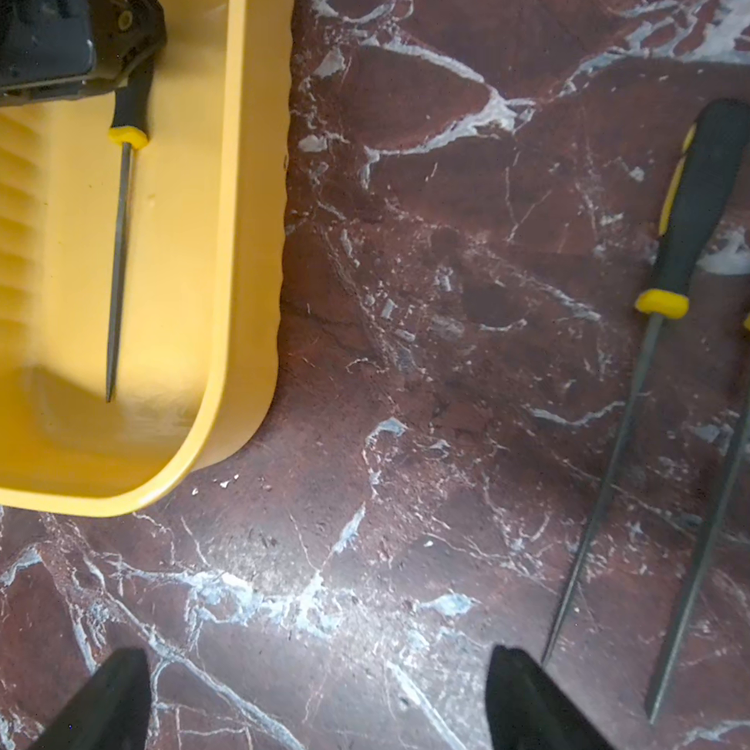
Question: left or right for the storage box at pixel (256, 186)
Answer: Left

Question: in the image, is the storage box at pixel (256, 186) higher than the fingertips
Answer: Yes

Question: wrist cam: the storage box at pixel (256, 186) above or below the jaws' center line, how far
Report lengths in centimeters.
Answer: Up 6 centimeters

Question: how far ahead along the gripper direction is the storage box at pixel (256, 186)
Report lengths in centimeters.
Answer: 12 centimeters

